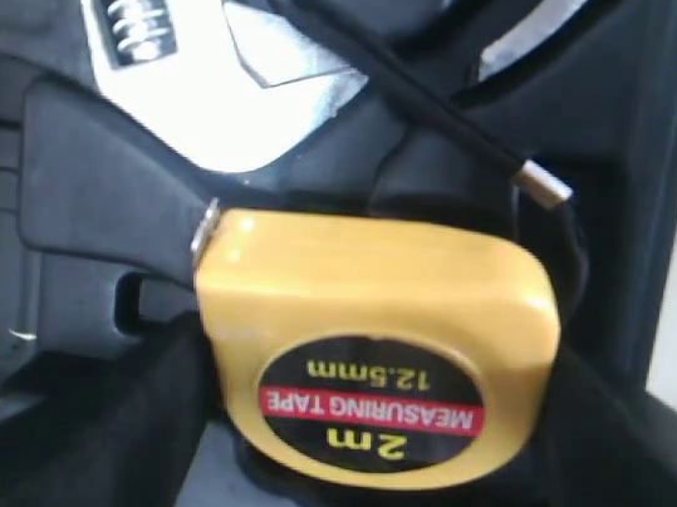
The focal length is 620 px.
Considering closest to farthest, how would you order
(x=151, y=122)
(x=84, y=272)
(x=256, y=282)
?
(x=256, y=282) → (x=151, y=122) → (x=84, y=272)

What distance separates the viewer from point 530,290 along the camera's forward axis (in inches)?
3.92

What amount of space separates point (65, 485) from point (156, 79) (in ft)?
0.26

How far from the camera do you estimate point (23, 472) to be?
0.07 metres

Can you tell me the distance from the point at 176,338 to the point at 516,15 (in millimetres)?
86

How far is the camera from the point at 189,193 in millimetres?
124

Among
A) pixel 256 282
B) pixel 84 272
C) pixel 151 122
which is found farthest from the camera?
pixel 84 272

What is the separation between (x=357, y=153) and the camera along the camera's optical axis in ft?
0.40

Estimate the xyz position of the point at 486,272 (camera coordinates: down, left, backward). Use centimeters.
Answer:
(0.3, -2.4, -10.1)

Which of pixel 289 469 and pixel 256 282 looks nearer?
pixel 256 282

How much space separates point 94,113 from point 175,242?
0.099 feet

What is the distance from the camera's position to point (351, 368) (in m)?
0.11

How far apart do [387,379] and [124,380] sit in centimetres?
4.3

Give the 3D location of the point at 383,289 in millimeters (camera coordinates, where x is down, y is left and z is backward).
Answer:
(6, -7, -101)

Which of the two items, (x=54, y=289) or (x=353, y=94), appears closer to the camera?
(x=353, y=94)

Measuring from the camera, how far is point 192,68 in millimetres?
119

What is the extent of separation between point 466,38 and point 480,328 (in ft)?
0.18

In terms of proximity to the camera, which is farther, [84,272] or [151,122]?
[84,272]

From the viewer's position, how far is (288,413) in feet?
0.38

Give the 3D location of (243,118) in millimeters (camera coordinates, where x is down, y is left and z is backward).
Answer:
(-26, 19, -120)

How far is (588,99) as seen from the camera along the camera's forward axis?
0.356 ft

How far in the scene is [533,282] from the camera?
101mm
